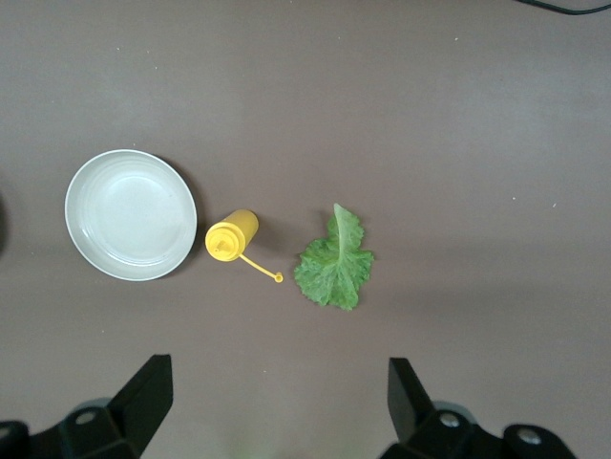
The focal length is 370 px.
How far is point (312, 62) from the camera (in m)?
0.529
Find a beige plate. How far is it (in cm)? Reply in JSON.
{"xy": [132, 213], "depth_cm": 56.8}
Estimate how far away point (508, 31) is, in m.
0.519
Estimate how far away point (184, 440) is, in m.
0.652
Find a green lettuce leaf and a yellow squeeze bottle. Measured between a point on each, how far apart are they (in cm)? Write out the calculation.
Green lettuce leaf: pixel (335, 263), depth ~ 56.5 cm
Yellow squeeze bottle: pixel (231, 237), depth ~ 42.6 cm
Gap across the image ~ 13.7 cm
Depth gap = 56.5 - 42.6 = 13.9 cm
Straight-line distance = sqrt(gap across the image**2 + depth gap**2) = sqrt(13.7**2 + 13.9**2) = 19.5 cm
